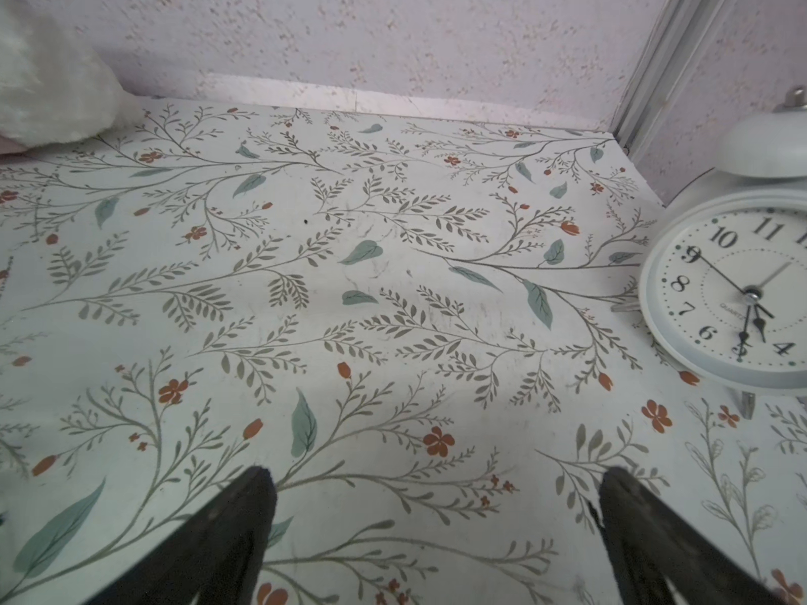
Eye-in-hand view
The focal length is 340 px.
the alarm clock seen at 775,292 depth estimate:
169 mm.
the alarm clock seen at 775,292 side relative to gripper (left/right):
Right.
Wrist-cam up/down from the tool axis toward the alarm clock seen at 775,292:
Up.
